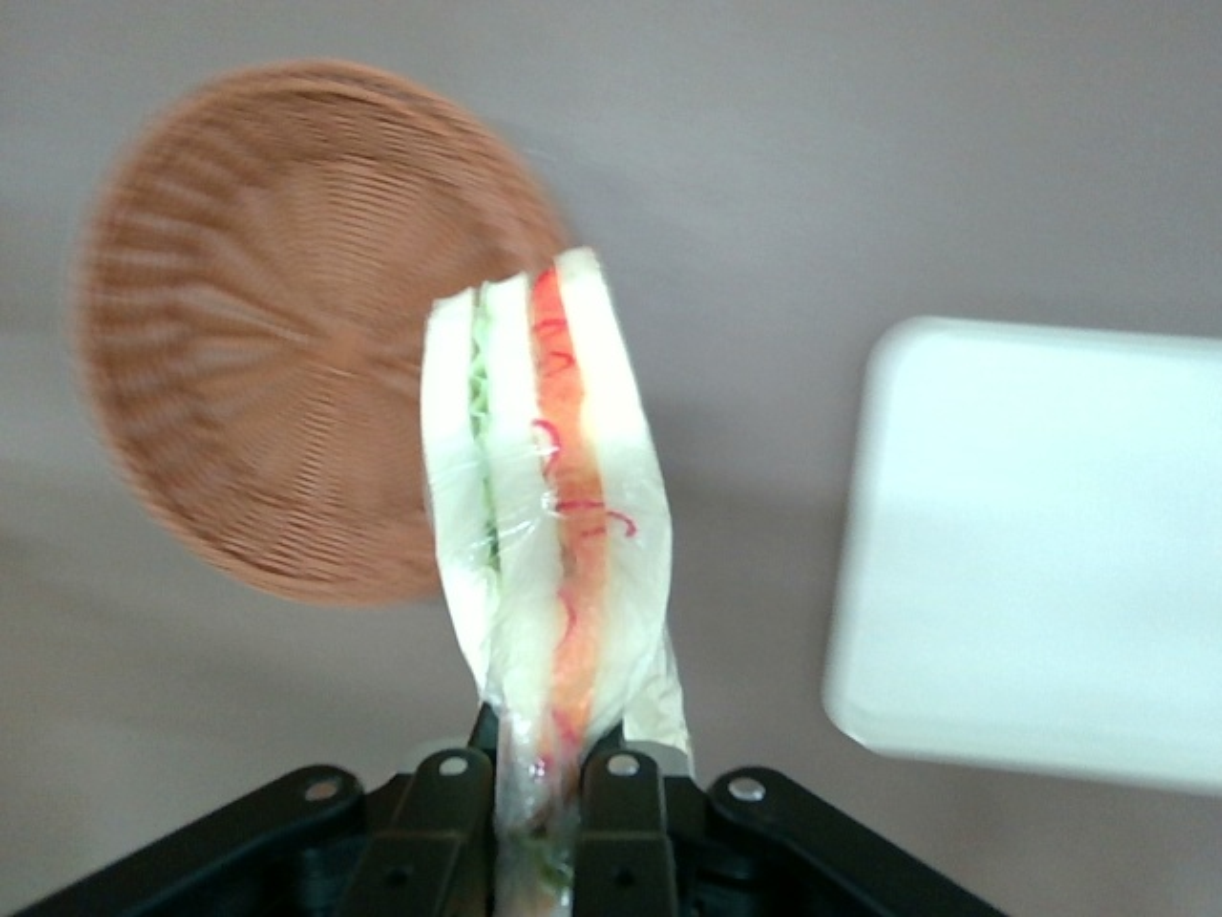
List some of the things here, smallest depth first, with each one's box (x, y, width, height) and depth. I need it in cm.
- brown wicker basket: [78, 61, 487, 545], 44.2 cm
- white plastic tray: [825, 319, 397, 472], 44.8 cm

